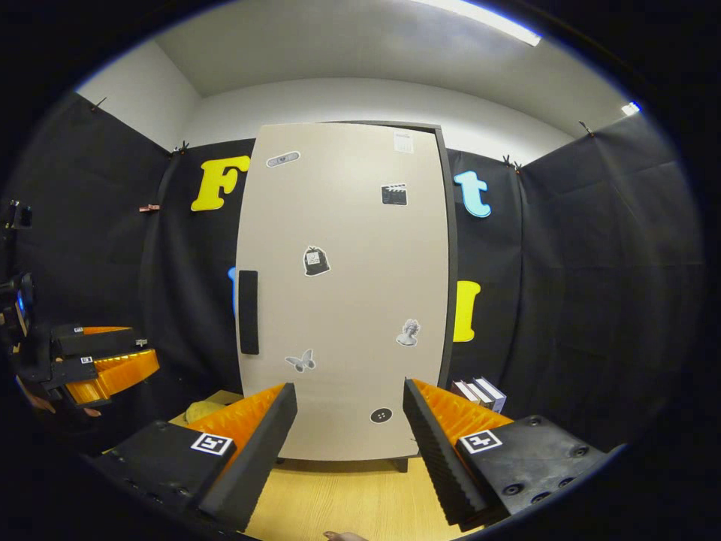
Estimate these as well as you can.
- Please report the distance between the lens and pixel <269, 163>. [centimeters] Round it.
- about 37 centimeters
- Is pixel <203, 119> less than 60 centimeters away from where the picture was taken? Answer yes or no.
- no
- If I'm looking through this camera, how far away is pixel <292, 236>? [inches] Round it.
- about 15 inches
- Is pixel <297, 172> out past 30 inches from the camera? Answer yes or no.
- no
